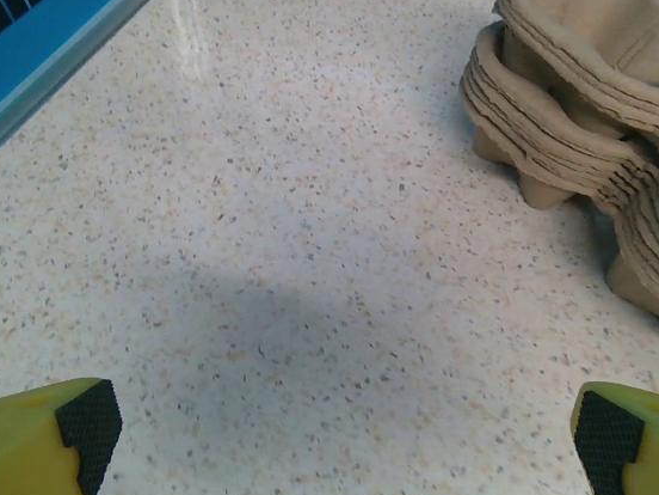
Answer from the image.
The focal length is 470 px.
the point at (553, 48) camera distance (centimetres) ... 18.7
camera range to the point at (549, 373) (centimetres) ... 21.2
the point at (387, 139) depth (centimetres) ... 28.5
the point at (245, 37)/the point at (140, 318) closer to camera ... point at (140, 318)
